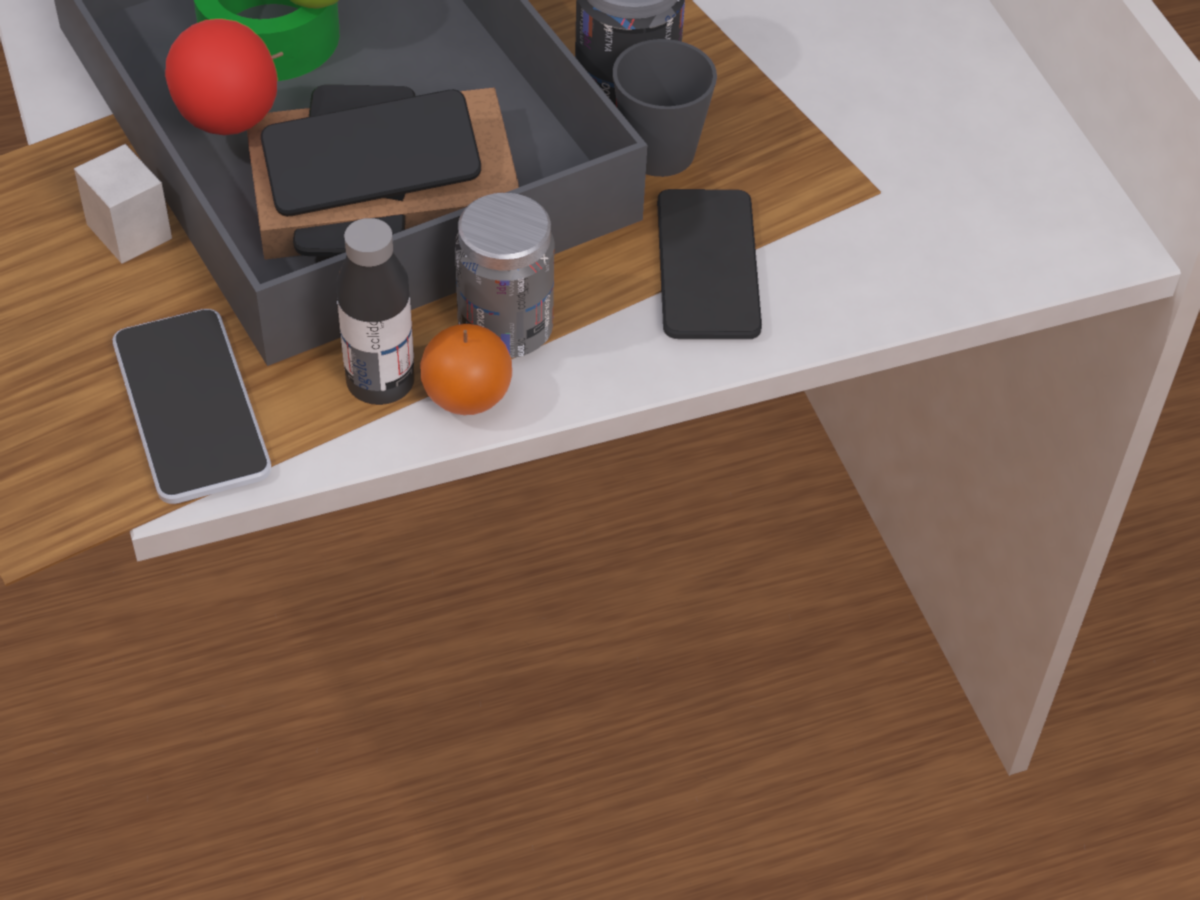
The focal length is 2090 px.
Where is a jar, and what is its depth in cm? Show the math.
Location: (506, 270)
Edge pixels: (504, 193), (504, 343)
Size in the image = 343 - 193 = 150 px
True size ≈ 10.2 cm
Distance from the camera = focal length * true size / size in the image = 2090 * 10.2 / 150 = 142.1 cm
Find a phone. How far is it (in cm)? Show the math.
Location: (370, 152)
Edge pixels: (268, 172), (473, 131)
Size in the image = sqrt((473 - 268)^2 + (172 - 131)^2) = 209 px
True size ≈ 14.9 cm
Distance from the camera = focal length * true size / size in the image = 2090 * 14.9 / 209 = 149.0 cm
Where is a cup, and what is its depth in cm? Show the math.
Location: (665, 85)
Edge pixels: (665, 39), (665, 176)
Size in the image = 176 - 39 = 137 px
True size ≈ 10.1 cm
Distance from the camera = focal length * true size / size in the image = 2090 * 10.1 / 137 = 154.1 cm
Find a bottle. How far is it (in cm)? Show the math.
Location: (375, 315)
Edge pixels: (339, 314), (409, 308)
Size in the image = sqrt((409 - 339)^2 + (314 - 308)^2) = 70 px
True size ≈ 4.5 cm
Distance from the camera = focal length * true size / size in the image = 2090 * 4.5 / 70 = 134.4 cm
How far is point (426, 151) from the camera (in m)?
1.494
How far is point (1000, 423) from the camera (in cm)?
189.3
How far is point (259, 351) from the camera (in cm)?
144.5
